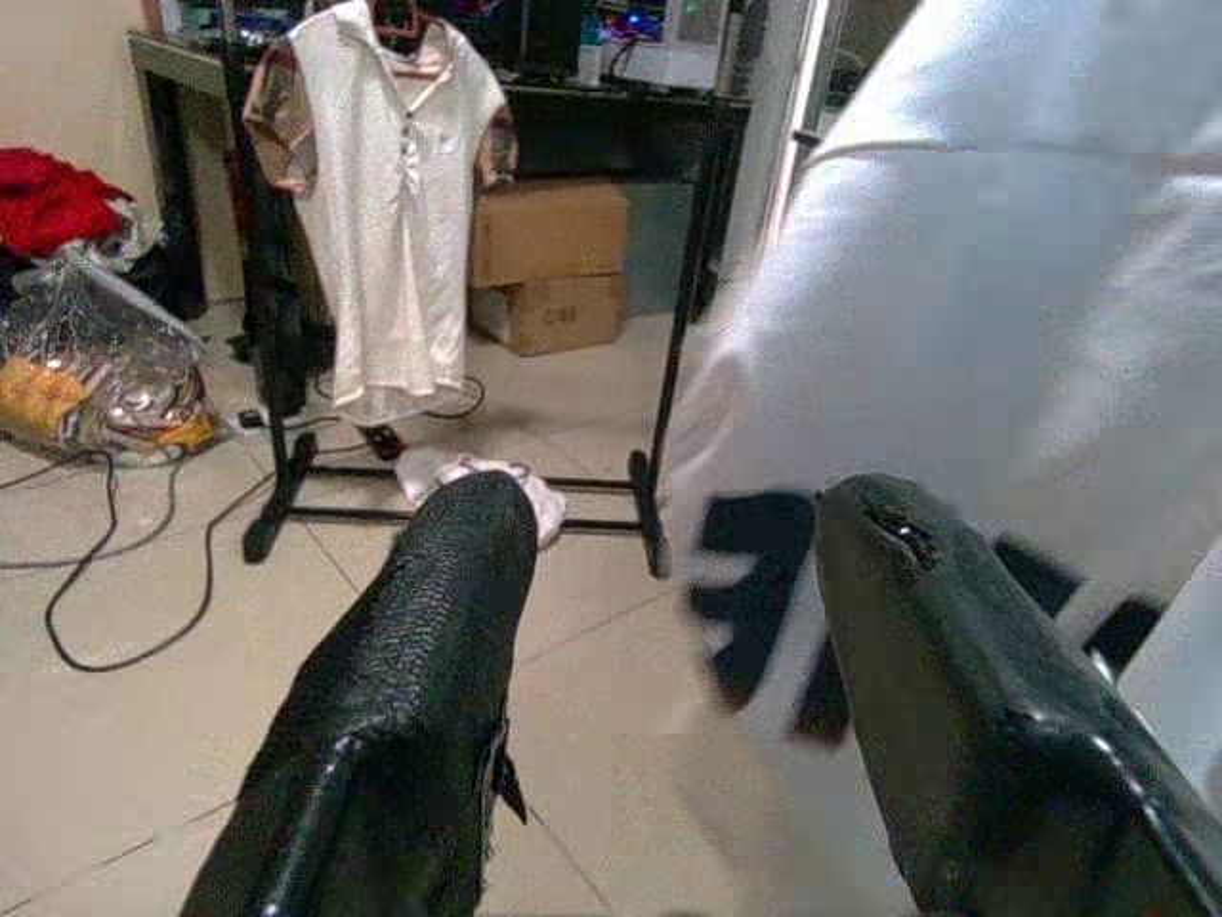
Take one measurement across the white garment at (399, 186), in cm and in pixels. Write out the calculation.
Real span ≈ 55.3 cm
Edges: (395, 58), (408, 413)
Span in pixels = √((408 − 395)² + (413 − 58)²) = 355 px
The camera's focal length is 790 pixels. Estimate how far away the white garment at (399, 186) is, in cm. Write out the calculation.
Depth = focal length × real span ÷ span in pixels = 790 × 55.3 ÷ 355 = 123.1 cm
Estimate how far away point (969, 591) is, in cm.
7.0
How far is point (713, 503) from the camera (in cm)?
30.0
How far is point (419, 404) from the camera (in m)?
1.367
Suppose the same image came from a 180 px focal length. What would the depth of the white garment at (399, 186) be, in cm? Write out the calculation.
Depth = focal length × real span ÷ span in pixels = 180 × 55.3 ÷ 355 = 28.0 cm
